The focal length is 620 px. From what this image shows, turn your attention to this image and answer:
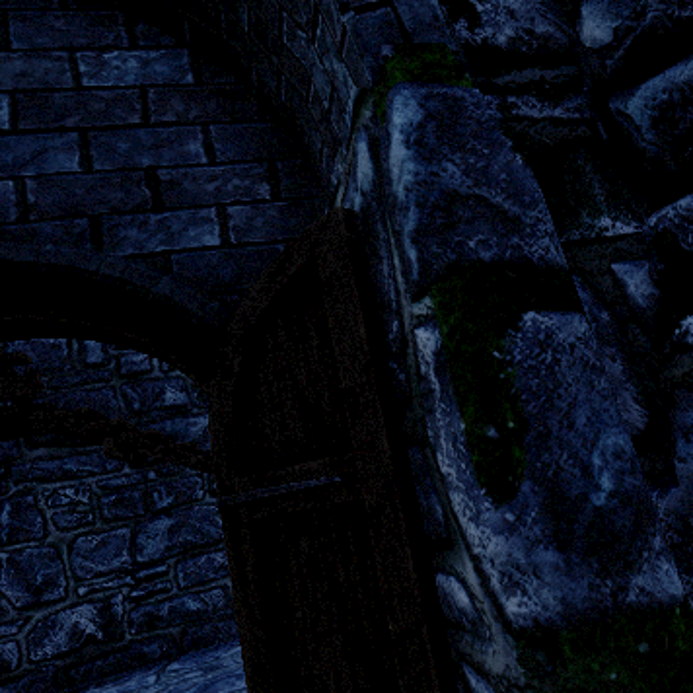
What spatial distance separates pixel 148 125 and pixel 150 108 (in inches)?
3.2

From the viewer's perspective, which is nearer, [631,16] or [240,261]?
[631,16]

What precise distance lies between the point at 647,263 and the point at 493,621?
3.58 ft

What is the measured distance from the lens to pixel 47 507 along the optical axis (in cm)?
892

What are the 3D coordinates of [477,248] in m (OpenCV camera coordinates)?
(0.32, -0.24, 1.46)

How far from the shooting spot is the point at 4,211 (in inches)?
101

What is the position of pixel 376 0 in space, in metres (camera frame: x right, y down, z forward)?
(0.10, -0.98, 1.73)

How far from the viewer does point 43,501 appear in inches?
351

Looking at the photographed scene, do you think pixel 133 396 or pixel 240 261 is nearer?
pixel 240 261

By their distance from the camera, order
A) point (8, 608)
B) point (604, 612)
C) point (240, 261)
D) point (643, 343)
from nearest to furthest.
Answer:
point (604, 612) → point (643, 343) → point (240, 261) → point (8, 608)

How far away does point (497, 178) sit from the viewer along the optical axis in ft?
4.94

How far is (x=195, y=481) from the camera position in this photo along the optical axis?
9178mm

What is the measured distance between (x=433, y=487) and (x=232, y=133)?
5.94 feet

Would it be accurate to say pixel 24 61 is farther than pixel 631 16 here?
Yes

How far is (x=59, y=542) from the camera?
8.84 metres

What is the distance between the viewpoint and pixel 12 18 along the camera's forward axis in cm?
274

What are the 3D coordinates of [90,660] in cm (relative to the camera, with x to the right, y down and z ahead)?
(-311, 394, 860)

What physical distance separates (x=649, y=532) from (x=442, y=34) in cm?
145

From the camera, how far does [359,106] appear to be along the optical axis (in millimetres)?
1840

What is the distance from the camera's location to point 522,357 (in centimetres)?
141

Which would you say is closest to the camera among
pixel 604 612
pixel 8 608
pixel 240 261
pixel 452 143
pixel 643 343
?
pixel 604 612

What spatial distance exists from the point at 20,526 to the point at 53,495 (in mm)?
505

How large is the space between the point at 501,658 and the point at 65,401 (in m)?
8.79
